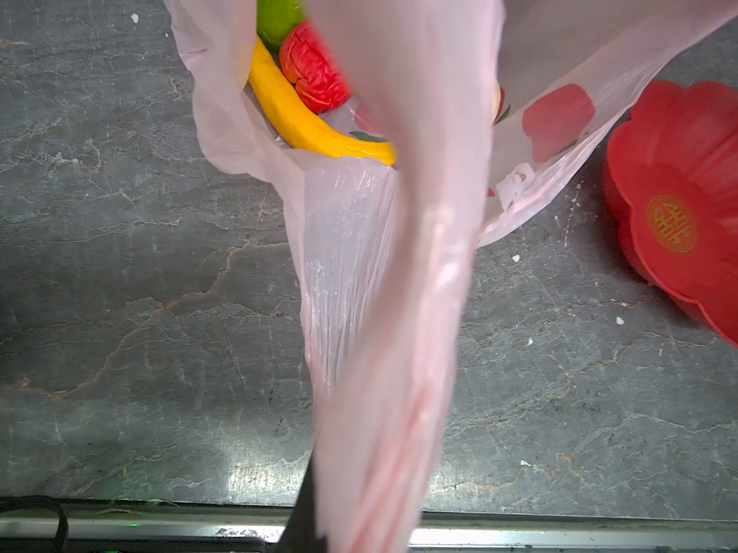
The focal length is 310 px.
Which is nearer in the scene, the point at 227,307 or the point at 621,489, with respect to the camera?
the point at 227,307

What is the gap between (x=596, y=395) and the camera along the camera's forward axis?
298 mm

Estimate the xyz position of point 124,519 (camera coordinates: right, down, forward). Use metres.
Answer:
(-0.163, 0.151, 0.198)

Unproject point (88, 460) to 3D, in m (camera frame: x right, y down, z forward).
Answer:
(-0.192, 0.118, 0.200)

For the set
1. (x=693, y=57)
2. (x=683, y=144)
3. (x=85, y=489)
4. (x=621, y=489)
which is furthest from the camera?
(x=693, y=57)

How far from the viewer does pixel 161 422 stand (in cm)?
21.4

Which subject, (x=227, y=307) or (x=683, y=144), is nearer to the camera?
(x=227, y=307)

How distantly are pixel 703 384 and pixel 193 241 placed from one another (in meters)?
0.48

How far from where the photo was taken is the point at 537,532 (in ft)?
0.86

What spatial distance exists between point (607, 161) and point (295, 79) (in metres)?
0.29

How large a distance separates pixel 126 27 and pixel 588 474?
1.825 ft

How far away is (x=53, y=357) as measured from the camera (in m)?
0.20

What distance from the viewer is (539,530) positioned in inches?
10.34

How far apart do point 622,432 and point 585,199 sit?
20.6 cm

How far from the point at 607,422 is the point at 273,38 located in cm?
43.9

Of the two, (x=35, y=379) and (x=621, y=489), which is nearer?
(x=35, y=379)

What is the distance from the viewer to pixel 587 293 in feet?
1.04

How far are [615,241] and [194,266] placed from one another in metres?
0.40

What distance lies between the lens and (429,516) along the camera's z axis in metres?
0.24

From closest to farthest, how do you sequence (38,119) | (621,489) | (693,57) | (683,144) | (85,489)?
(85,489) → (38,119) → (621,489) → (683,144) → (693,57)

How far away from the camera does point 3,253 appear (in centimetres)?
20.9

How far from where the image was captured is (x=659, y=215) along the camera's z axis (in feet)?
1.17

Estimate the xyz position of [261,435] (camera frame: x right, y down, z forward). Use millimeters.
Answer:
(-81, 110, 228)
